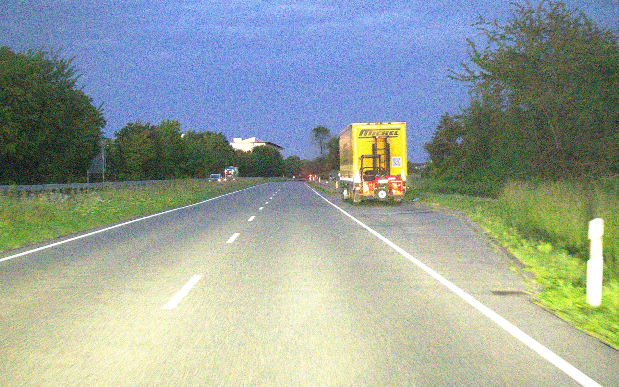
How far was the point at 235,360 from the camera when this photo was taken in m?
9.23

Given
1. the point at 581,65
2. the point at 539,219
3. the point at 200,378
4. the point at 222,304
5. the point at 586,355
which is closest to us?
the point at 200,378

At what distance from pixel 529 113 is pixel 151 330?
53.1m

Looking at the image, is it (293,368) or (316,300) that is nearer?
(293,368)

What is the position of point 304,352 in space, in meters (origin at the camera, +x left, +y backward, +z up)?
(0.04, -9.61, -1.36)

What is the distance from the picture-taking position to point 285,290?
14.7m

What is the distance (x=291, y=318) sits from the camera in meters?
11.9

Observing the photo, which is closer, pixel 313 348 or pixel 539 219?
pixel 313 348

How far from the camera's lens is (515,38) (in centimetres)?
5606

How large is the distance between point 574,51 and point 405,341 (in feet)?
155

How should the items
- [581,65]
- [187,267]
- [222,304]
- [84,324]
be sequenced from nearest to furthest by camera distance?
[84,324]
[222,304]
[187,267]
[581,65]

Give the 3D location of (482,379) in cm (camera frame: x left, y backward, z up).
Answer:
(-130, -837, -139)

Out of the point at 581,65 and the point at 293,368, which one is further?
the point at 581,65

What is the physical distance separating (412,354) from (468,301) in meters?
3.95

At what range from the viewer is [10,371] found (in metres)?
8.62

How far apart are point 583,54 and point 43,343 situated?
154ft

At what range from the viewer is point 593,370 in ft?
28.5

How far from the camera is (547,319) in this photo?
11.8m

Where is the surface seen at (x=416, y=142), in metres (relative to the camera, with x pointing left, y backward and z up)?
(-5.03, -52.47, 2.42)

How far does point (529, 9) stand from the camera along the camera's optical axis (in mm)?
58375

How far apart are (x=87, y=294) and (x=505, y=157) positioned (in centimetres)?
6514

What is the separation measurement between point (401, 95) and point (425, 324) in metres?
42.0

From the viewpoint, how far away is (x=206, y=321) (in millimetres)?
11670
